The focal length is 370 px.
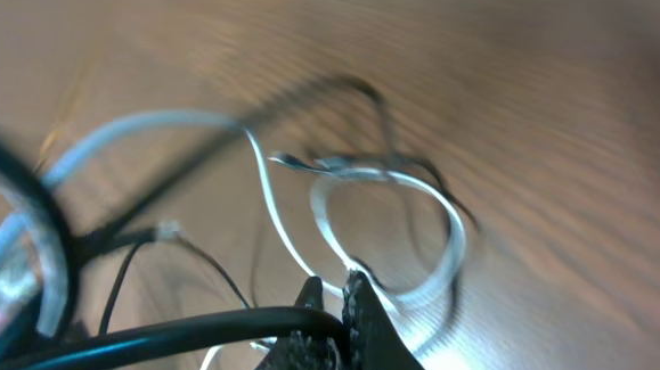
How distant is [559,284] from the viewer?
0.23m

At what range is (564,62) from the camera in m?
0.24

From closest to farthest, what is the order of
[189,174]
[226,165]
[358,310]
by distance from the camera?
[358,310] → [226,165] → [189,174]

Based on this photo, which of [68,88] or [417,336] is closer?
[417,336]

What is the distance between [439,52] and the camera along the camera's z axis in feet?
0.97

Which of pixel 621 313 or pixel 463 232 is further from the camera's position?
pixel 463 232

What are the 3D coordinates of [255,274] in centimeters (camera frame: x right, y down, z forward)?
(-7.2, 8.7, 36.0)

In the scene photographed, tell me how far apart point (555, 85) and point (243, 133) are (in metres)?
0.30

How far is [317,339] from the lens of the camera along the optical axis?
0.229 feet

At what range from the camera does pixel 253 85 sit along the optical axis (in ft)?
1.35

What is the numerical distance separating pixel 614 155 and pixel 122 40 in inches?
27.59

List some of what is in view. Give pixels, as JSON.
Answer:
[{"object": "black cable", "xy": [138, 343]}, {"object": "white cable", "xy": [461, 237]}]

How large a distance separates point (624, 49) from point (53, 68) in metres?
0.83

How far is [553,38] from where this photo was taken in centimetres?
25.1

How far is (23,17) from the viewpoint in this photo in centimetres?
61.4

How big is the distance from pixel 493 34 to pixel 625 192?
141mm

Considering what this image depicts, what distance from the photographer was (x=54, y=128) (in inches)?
28.11

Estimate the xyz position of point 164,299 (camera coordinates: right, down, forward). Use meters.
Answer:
(-0.193, 0.135, 0.431)
